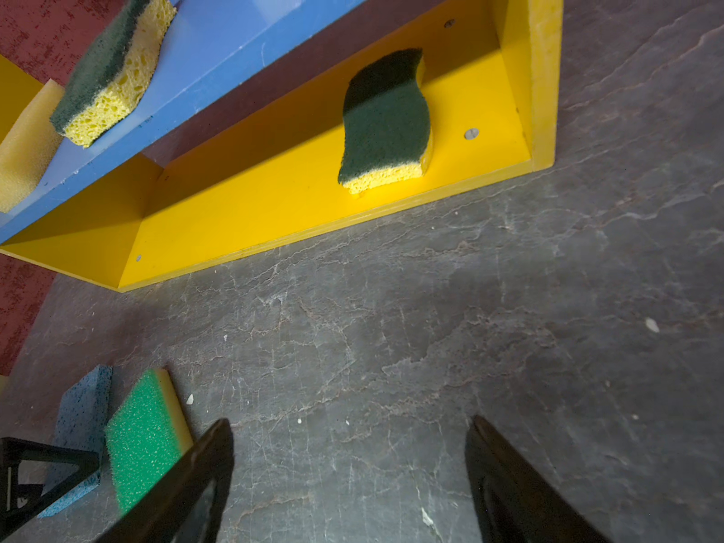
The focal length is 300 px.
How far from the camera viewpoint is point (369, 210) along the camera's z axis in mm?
240

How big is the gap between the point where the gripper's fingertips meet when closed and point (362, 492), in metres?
0.109

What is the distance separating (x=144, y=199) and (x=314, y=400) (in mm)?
415

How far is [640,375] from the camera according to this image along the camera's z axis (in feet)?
0.479

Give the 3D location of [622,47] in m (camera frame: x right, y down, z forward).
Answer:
(0.169, -0.136, 0.206)

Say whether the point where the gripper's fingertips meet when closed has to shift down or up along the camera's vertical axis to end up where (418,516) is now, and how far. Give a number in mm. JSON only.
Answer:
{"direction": "down", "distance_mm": 70}

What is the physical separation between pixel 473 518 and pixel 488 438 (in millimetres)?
98

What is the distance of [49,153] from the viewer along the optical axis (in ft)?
0.842

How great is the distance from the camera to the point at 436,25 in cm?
28.1

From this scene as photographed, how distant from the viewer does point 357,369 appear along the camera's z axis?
208 millimetres

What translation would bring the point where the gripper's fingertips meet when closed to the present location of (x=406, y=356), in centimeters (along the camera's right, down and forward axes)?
(3.3, 0.1, 10.0)

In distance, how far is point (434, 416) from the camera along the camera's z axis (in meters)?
0.177

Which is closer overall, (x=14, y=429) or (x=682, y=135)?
(x=682, y=135)

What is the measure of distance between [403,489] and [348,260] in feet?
0.475

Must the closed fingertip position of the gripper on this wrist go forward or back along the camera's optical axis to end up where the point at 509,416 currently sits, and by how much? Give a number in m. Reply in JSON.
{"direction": "forward", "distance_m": 0.066}

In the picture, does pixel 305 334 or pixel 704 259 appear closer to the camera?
pixel 704 259

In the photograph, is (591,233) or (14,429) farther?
(14,429)

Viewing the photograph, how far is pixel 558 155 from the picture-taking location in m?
0.200

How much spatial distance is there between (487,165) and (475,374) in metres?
0.125

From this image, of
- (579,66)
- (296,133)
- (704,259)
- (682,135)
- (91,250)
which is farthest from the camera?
(91,250)

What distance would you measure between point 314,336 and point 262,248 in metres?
0.108

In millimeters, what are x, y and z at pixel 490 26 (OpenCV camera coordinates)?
(103, -185, 250)

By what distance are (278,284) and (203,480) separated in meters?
0.202

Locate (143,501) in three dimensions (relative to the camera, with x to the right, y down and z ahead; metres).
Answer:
(-0.047, 0.046, 0.063)

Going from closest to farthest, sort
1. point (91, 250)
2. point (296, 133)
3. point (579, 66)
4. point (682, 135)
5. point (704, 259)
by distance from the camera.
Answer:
1. point (704, 259)
2. point (682, 135)
3. point (579, 66)
4. point (296, 133)
5. point (91, 250)

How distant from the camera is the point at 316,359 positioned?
0.225 metres

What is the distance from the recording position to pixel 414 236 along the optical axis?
0.226m
